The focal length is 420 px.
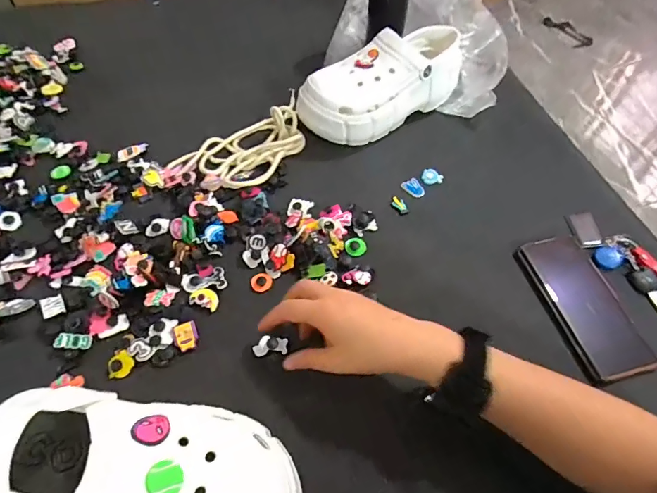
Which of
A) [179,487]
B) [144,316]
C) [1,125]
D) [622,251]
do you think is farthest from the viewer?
[1,125]

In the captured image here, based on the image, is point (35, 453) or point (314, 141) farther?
point (314, 141)

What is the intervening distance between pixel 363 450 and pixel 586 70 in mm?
2470

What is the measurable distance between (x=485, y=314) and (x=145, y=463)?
1.247 feet

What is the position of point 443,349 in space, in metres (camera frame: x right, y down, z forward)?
(0.091, 0.081, 0.327)

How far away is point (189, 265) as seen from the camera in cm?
46.5

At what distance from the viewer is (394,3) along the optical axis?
640 millimetres

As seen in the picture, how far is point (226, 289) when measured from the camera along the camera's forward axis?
0.449m

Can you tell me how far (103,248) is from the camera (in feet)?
1.547

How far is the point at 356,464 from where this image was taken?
0.370 m

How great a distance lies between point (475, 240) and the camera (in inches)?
20.44

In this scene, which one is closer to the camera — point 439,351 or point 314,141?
point 439,351

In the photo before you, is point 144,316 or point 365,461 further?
point 144,316

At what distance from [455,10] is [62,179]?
0.667m

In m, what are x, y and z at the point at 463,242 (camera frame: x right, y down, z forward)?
(0.172, -0.005, 0.527)

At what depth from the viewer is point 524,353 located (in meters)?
0.450

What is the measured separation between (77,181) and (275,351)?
0.353 m

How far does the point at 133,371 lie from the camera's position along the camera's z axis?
1.311 ft

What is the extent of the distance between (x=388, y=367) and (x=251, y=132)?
39.5cm

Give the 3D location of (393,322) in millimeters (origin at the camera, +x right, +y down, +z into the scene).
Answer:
(54, 63, 345)

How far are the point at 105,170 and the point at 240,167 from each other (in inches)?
6.87

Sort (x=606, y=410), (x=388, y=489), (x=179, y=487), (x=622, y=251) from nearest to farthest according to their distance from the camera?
(x=179, y=487)
(x=606, y=410)
(x=388, y=489)
(x=622, y=251)

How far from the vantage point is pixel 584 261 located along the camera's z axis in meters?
0.464
